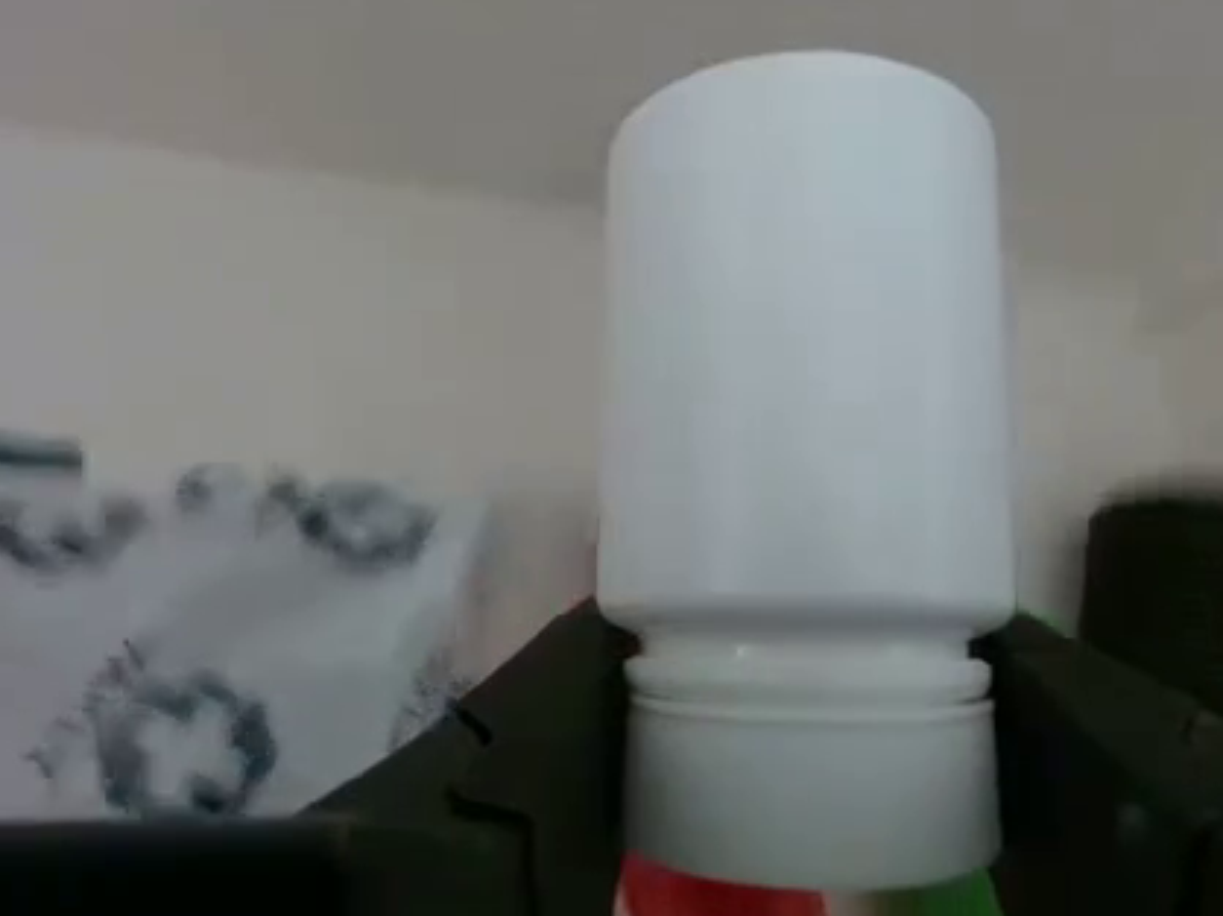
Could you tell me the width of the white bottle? around 3.9 centimetres
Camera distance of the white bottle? around 8.4 centimetres
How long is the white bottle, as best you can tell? around 7.5 centimetres
